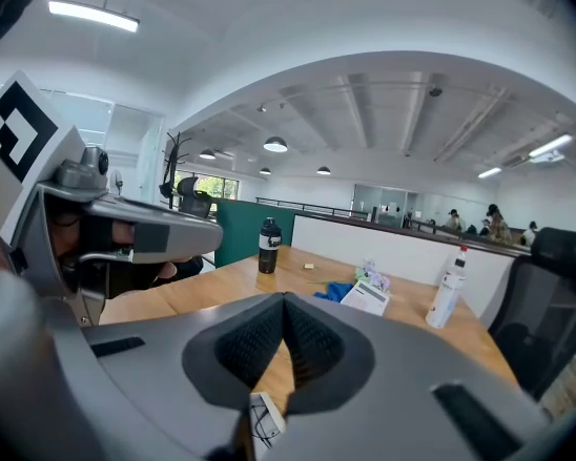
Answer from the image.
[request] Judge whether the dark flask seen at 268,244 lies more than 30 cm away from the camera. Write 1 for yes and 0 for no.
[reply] 1
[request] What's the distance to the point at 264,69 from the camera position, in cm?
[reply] 103.6 cm.
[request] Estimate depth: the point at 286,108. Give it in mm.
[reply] 3257 mm.
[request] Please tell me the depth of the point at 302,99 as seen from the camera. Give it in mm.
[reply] 2984 mm.
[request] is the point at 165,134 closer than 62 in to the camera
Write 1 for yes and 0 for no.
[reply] 0
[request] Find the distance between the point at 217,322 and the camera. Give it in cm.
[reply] 6.9 cm.
